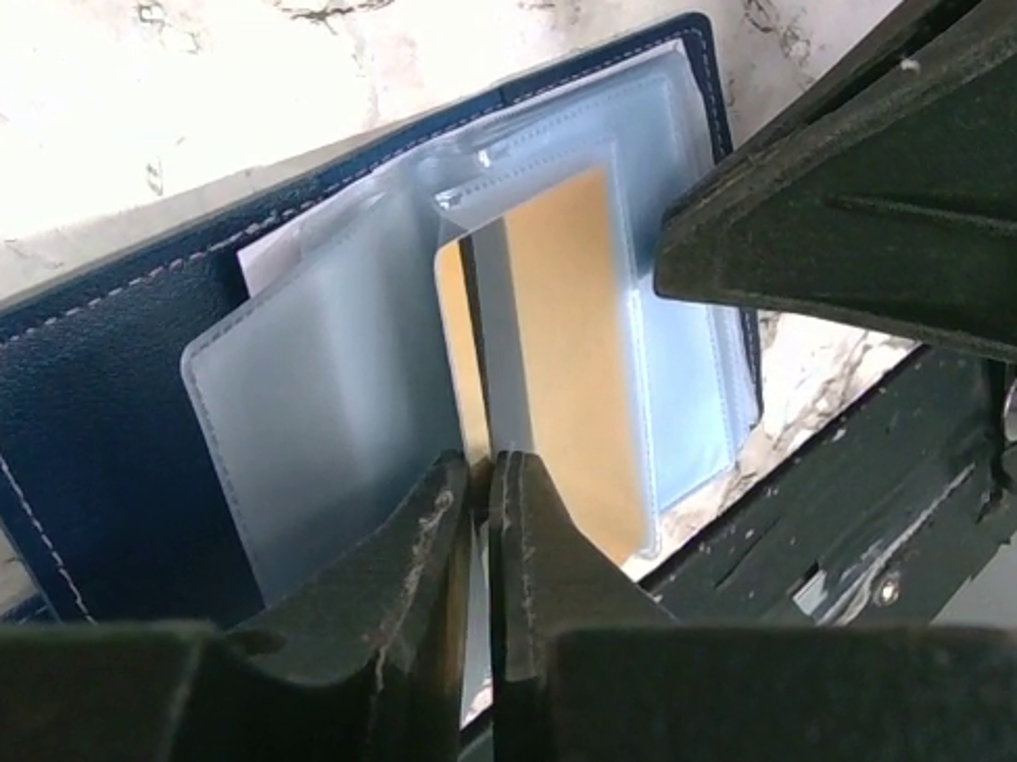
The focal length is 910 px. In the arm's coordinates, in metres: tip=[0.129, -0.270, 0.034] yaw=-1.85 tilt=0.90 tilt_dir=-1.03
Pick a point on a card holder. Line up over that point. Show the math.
Card holder: pixel (53, 389)
Going straight down, the gripper lands at: (405, 433)
Gap right in the picture ≈ -0.059 m
Gap up in the picture ≈ 0.022 m
Picture right, in the arm's axes = (cos(yaw), sin(yaw)) = (cos(-1.85), sin(-1.85)) = (-0.276, -0.961)
Picture up, in the arm's axes = (-sin(yaw), cos(yaw)) = (0.961, -0.276)
Move = gap right × picture right + gap up × picture up = -0.059 × (-0.276, -0.961) + 0.022 × (0.961, -0.276) = (0.037, 0.051) m
New position = tip + move = (0.129, -0.270) + (0.037, 0.051) = (0.166, -0.219) m
Length of the move = √(0.037² + 0.051²) = 0.063 m
Lined up already (within 0.02 m)? 0.063 ≥ 0.02, so no
